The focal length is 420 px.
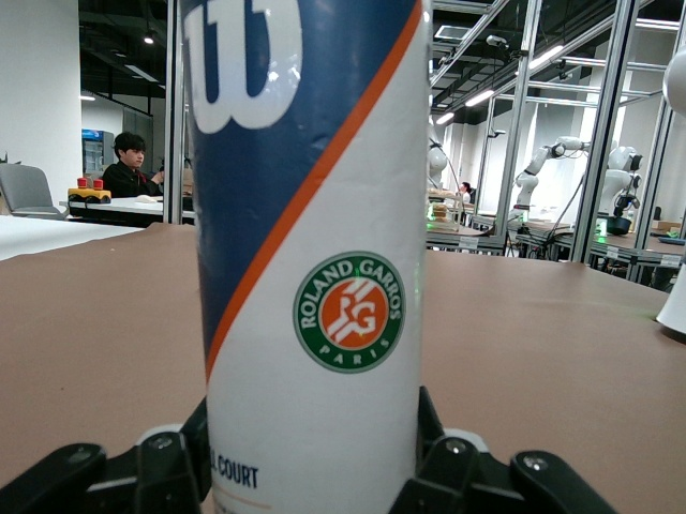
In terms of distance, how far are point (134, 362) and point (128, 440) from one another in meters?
0.109

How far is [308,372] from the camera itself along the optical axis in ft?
0.320

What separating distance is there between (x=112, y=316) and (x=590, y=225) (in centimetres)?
118.9

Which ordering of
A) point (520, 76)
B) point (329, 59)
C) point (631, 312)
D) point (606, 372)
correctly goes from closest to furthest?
point (329, 59)
point (606, 372)
point (631, 312)
point (520, 76)

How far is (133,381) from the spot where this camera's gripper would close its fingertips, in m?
0.200

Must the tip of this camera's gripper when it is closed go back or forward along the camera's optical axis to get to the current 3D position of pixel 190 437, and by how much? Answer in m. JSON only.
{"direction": "back", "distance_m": 0.045}

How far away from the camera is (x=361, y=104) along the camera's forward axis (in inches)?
3.52

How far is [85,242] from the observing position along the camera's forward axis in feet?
2.697

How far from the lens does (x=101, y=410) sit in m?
0.261

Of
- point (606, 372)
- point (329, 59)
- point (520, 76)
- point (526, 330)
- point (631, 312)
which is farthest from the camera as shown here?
point (520, 76)

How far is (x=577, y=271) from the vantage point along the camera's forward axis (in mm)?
1042

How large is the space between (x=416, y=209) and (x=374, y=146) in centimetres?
2.0

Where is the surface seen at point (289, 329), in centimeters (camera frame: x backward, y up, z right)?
(-9.6, -1.6, -1.3)

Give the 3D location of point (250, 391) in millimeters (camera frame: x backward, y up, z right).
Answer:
(-100, -31, -23)

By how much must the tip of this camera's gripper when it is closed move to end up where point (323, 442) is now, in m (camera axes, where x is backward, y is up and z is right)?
(0.064, 0.019, 0.005)

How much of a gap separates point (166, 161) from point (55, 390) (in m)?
0.951

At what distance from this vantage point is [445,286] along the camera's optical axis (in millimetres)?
738

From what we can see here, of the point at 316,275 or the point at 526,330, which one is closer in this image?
the point at 316,275

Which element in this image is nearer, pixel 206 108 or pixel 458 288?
pixel 206 108

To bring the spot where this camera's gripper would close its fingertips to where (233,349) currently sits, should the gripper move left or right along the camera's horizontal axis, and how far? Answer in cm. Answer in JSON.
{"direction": "left", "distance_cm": 1.7}

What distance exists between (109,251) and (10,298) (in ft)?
1.022

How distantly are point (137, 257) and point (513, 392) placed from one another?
25.40 inches

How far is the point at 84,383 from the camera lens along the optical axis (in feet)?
0.953

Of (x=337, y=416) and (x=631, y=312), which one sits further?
(x=631, y=312)

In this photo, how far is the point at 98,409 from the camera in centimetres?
26.1

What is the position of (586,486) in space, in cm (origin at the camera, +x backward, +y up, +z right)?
(-9.6, -5.3, 5.6)

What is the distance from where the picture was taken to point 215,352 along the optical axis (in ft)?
0.344
